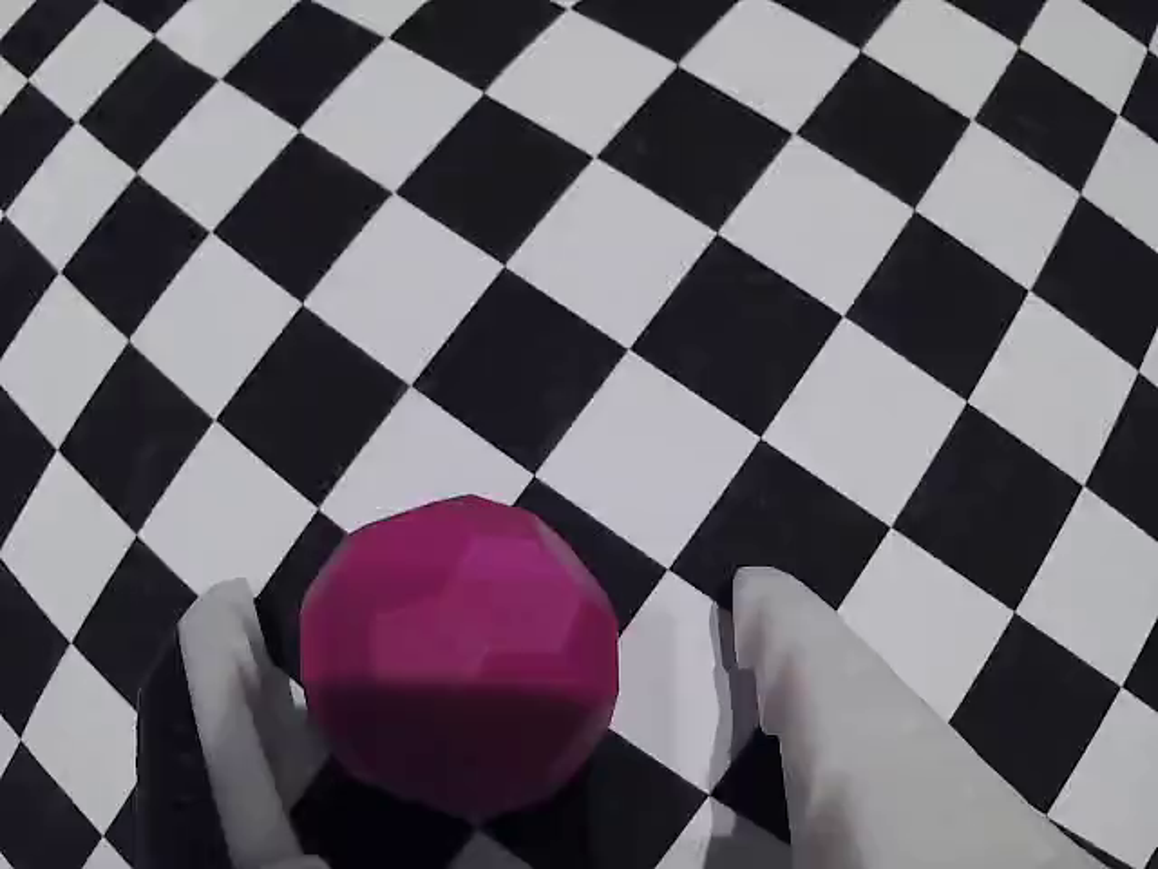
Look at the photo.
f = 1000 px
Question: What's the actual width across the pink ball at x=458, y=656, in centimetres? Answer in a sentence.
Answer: The pink ball at x=458, y=656 is approximately 3.3 centimetres in width.

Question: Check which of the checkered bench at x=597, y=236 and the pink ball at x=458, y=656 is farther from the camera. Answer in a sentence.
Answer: Of the checkered bench at x=597, y=236 and the pink ball at x=458, y=656, the more remote from the camera is the checkered bench.

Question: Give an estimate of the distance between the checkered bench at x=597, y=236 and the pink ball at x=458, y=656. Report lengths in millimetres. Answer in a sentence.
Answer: The checkered bench at x=597, y=236 and the pink ball at x=458, y=656 are 65 millimetres apart.

